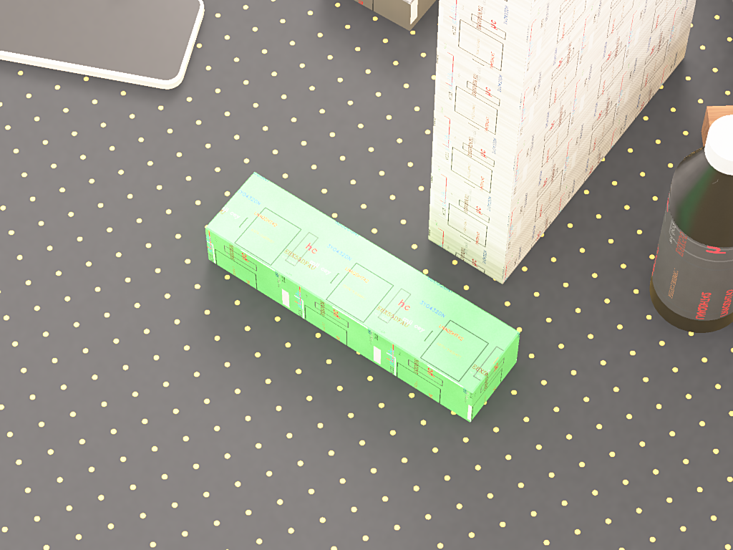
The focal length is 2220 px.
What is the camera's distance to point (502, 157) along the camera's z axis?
3.978 feet

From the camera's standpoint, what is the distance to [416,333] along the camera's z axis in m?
1.262

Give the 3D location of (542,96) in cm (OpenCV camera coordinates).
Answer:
(9.4, -9.5, 118.6)

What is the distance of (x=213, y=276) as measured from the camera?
1.324 m

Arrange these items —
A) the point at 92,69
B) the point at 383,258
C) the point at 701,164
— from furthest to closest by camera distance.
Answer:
the point at 92,69
the point at 383,258
the point at 701,164

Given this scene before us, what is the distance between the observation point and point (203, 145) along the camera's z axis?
4.503 feet

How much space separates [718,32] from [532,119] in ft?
0.887

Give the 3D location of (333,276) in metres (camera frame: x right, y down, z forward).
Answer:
(-0.019, 0.001, 1.281)

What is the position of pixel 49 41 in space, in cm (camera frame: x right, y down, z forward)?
(-20.0, -14.7, 140.3)

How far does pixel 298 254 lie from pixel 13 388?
0.182 m

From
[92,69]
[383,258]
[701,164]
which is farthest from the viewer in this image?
[92,69]

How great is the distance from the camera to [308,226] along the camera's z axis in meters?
1.299

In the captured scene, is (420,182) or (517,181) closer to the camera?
(517,181)

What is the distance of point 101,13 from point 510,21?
38.9 centimetres

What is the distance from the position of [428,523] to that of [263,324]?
0.521ft

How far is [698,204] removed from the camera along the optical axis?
120.5cm

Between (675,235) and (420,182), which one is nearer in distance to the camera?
(675,235)

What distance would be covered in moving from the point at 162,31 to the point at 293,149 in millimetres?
119

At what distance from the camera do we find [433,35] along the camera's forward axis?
1.415 metres

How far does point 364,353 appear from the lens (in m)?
1.292

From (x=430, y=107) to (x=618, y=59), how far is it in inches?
6.04

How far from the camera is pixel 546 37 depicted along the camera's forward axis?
113.8 centimetres

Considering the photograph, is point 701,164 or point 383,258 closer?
point 701,164
